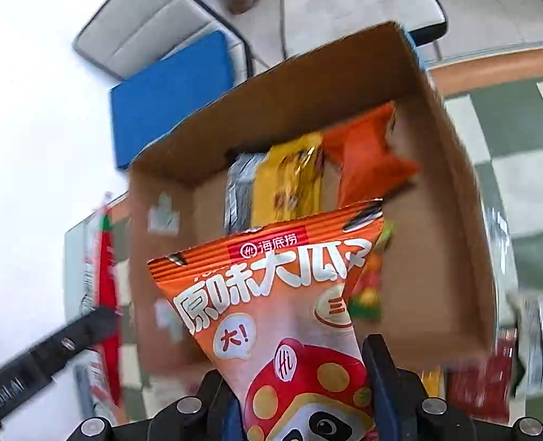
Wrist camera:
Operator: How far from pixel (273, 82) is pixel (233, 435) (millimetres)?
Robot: about 292 millimetres
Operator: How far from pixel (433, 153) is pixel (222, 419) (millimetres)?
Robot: about 286 millimetres
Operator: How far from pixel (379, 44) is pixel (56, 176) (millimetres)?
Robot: about 794 millimetres
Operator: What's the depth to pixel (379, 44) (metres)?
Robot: about 0.250 metres
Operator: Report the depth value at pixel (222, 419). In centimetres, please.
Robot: about 7.0 centimetres
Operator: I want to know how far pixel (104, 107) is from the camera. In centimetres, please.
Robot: about 88.1 centimetres
